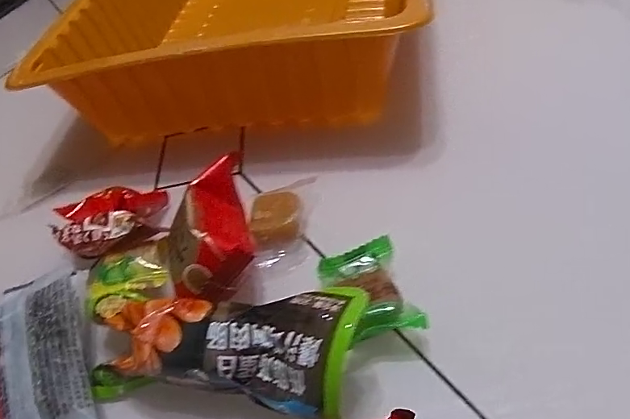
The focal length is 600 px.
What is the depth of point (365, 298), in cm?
18.0
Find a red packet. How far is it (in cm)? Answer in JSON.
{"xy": [210, 242], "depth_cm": 20.4}
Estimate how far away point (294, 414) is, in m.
0.187
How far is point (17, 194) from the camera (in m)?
0.304
